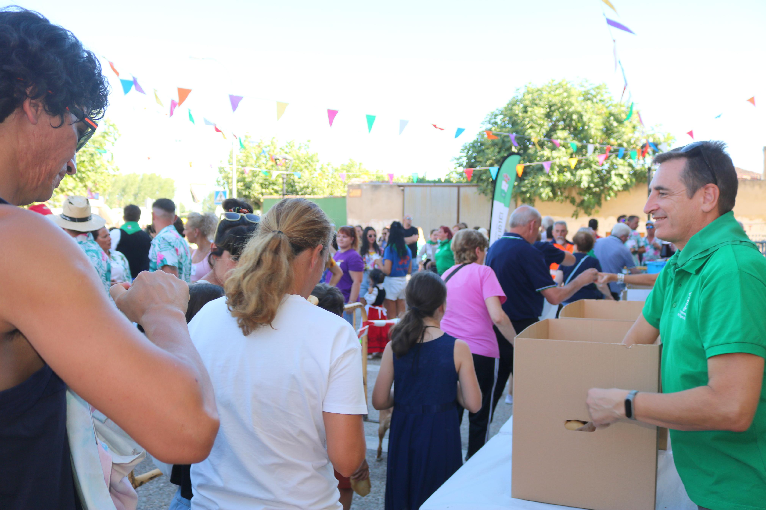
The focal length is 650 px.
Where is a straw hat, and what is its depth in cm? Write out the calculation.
Pixel: (78, 216)
Endpoints: (54, 215), (106, 223)
Apparent size = sqrt((106 - 54)^2 + (223 - 215)^2) = 53 px
Real size ≈ 35.3 cm
Distance = focal length * real size / apparent size = 650 * 35.3 / 53 = 432.9 cm
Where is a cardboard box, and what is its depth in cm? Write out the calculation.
Pixel: (603, 310)
Endpoints: (561, 310), (642, 310)
Apparent size = 642 - 561 = 81 px
Real size ≈ 39.0 cm
Distance = focal length * real size / apparent size = 650 * 39.0 / 81 = 313.0 cm
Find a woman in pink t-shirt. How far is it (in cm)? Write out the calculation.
Pixel: (476, 323)
Endpoints: (466, 229), (485, 442)
Apparent size = sqrt((485 - 466)^2 + (442 - 229)^2) = 214 px
Real size ≈ 133.6 cm
Distance = focal length * real size / apparent size = 650 * 133.6 / 214 = 405.8 cm
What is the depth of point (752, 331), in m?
1.945
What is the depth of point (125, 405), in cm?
148.7
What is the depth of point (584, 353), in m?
2.159
